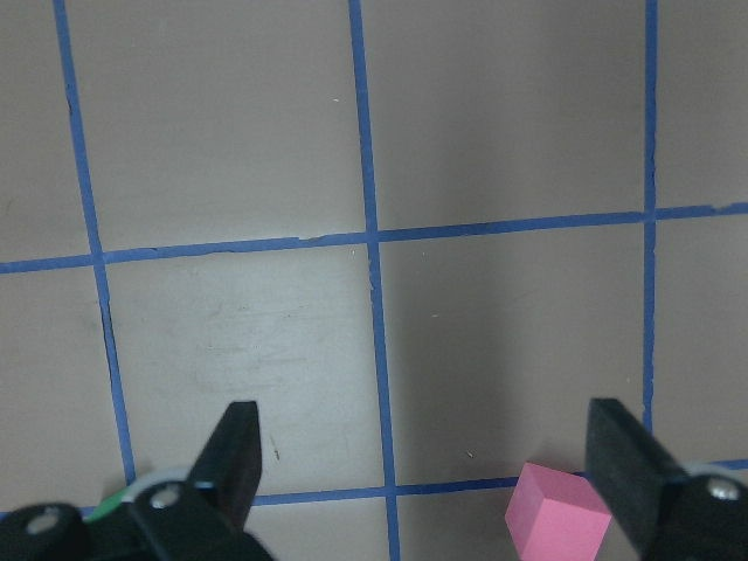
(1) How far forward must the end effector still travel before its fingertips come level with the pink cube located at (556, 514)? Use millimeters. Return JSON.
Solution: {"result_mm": 252}
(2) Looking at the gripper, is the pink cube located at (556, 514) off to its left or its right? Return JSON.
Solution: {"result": "right"}
